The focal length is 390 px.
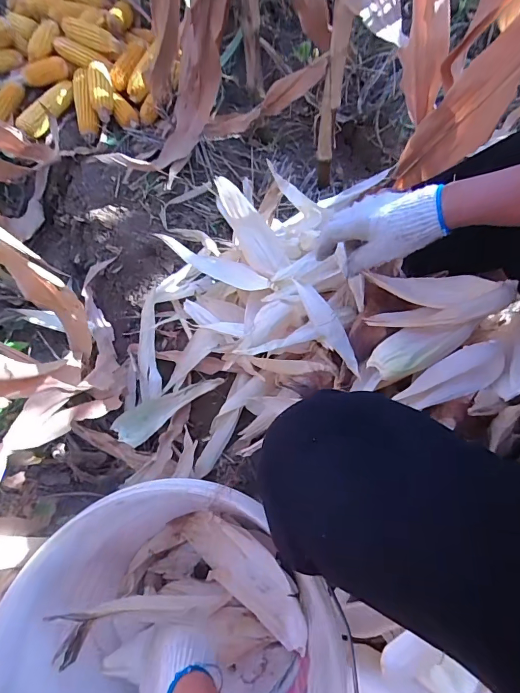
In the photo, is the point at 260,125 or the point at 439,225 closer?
the point at 439,225

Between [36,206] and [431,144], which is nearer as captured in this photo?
[431,144]

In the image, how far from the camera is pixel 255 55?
88.6 cm

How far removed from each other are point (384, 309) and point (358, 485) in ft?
1.064

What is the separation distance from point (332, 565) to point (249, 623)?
1.077 feet

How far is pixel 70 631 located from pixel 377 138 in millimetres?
1058

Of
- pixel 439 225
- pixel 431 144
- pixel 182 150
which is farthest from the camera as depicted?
pixel 182 150

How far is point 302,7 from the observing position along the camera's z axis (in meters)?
0.799

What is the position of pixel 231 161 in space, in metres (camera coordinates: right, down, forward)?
(-0.071, -0.460, 0.977)

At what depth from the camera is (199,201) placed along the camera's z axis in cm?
93.8

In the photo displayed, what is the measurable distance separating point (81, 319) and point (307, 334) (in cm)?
36.6

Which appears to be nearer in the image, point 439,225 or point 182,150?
point 439,225

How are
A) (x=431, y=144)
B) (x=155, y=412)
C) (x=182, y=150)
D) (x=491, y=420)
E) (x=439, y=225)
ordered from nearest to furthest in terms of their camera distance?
(x=439, y=225) < (x=491, y=420) < (x=431, y=144) < (x=155, y=412) < (x=182, y=150)

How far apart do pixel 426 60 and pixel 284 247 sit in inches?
12.40

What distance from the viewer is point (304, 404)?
31.4cm

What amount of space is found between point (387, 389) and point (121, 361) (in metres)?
0.546

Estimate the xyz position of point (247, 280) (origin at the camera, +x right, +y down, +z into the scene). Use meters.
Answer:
(-0.021, -0.110, 0.654)

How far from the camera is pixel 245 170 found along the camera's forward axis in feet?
3.151

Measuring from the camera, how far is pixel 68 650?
1.470 feet

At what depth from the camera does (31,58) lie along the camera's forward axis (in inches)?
43.22

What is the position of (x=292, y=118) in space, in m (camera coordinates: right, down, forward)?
(0.088, -0.609, 1.047)

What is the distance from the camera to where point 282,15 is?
3.968 ft

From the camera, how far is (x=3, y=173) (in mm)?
822
